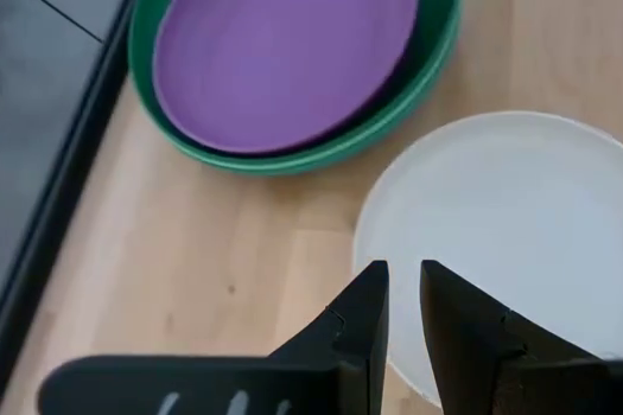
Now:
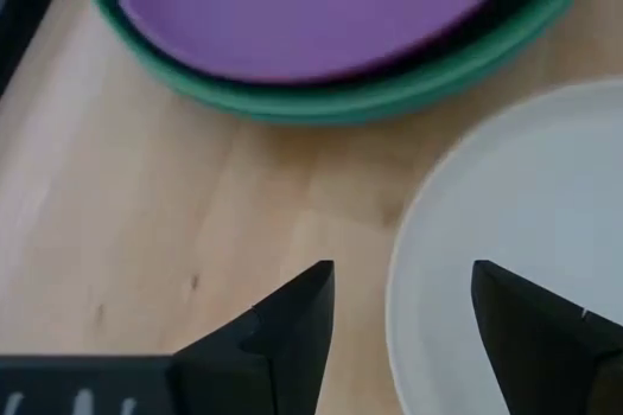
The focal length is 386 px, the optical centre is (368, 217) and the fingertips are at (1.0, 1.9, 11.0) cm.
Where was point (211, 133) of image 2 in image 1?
[229, 188]
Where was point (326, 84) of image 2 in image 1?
[304, 144]
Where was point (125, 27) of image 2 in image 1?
[166, 126]
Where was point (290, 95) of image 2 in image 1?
[279, 156]
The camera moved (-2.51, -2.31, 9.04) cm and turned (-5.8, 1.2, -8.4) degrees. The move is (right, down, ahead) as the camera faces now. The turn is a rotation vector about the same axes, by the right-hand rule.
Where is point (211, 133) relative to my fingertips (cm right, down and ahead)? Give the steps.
In image 1: (229, 188)
Lens distortion: small
Corrected for the turn = (229, 188) rotated by (5.8, -1.2, 8.4) degrees = (226, 127)
Shift in x = 226 - 211 = 15 px
Pixels from centre = 226 - 368 = -142 px
Depth = (focal length · move right - pixels from centre · move ahead) / shift = (386 · (-2.51) - (-142) · 9.04) / 15 = (-968.86 - (-1283.68)) / 15 = 314.82 / 15 = 21.0 cm
Right of the camera = (x - centre x) · depth / focal length = (211 - 368) · 21.0 / 386 = -8.5 cm
Down from the camera = (y - centre y) · depth / focal length = (133 - 217) · 21.0 / 386 = -4.6 cm
From the fingertips = (right, down, depth) - fingertips = (-8.5, -4.6, 21.0) - (1.0, 1.9, 11.0) = (-9.5, -6.5, 10.0) cm
If I closed now, would that point be between the fingertips? no
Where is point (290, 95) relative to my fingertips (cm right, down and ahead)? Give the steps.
In image 1: (279, 156)
Lens distortion: small
Corrected for the turn = (279, 156) rotated by (5.8, -1.2, 8.4) degrees = (281, 101)
Shift in x = 281 - 290 = -9 px, too small to triangulate
Estimated depth ≈ 15.0 cm
Right of the camera = (x - centre x) · depth / focal length = (290 - 368) · 15.0 / 386 = -3.0 cm
Down from the camera = (y - centre y) · depth / focal length = (95 - 217) · 15.0 / 386 = -4.7 cm
From the fingertips = (right, down, depth) - fingertips = (-3.0, -4.7, 15.0) - (1.0, 1.9, 11.0) = (-4.0, -6.6, 4.0) cm
If I closed now, would that point be between the fingertips? no
